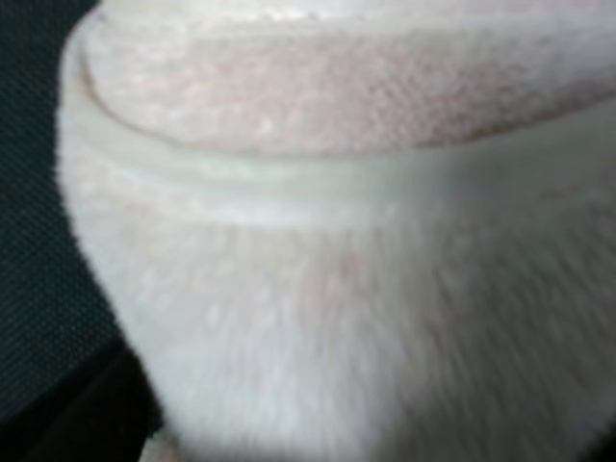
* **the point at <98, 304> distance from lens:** 15.4 cm
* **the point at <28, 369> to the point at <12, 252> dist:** 3.3 cm
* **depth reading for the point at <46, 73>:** 13.6 cm
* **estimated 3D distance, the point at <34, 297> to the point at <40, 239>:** 1.6 cm
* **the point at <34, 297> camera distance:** 15.3 cm
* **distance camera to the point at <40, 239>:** 14.8 cm
